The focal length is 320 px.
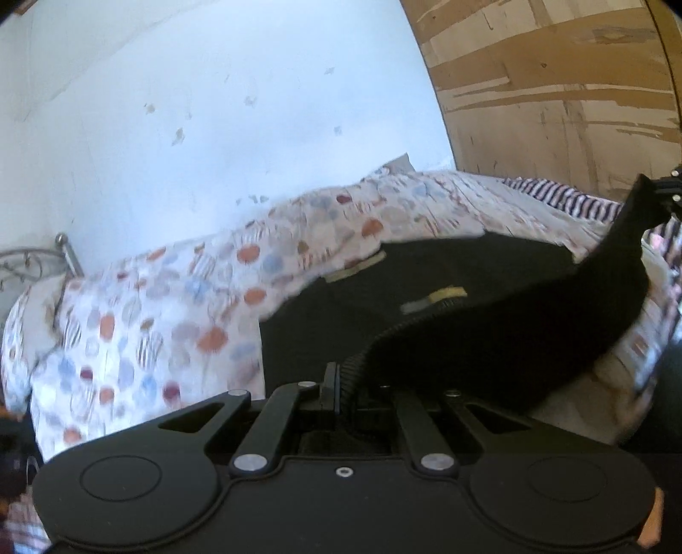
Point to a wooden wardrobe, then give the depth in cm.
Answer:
[554,94], 77.7 cm

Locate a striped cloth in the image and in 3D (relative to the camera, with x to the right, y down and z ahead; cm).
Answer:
(567, 198), at (61.8, -26.4, 69.8)

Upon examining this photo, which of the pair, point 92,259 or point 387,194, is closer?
point 387,194

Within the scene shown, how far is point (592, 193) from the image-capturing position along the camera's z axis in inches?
32.79

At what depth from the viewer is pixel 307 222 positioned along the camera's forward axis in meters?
0.813

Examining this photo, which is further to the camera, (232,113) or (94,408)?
(232,113)

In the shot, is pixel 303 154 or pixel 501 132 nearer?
pixel 501 132

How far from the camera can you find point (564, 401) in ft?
0.857

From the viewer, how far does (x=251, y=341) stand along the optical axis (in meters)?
0.546

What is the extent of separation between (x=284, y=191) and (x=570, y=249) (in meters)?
1.429

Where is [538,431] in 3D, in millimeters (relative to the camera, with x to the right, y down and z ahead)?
(50, 35, 65)

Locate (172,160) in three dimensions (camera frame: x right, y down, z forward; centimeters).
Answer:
(-90.1, -70.1, 138.9)

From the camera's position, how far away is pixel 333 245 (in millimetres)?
756

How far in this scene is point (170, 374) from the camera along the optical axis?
49.8 centimetres

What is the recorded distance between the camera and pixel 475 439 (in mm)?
66

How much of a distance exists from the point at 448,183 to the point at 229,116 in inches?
46.95

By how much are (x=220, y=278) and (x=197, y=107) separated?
1.183 meters

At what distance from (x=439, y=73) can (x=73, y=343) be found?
194.4cm

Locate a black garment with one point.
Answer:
[490, 307]

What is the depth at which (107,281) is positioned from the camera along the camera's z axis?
69.7 cm
